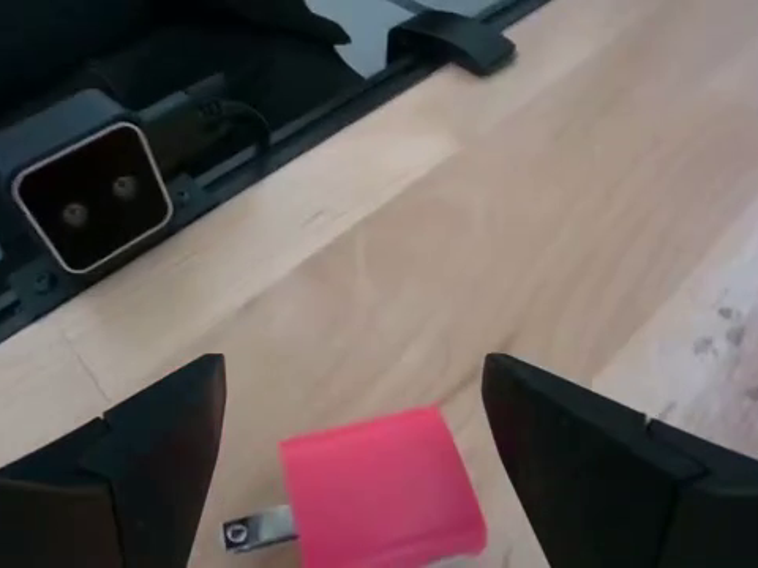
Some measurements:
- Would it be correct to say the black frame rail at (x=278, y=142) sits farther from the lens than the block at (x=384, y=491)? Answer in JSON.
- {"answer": "yes"}
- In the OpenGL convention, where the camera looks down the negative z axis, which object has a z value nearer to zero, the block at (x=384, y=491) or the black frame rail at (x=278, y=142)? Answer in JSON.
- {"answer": "the block"}
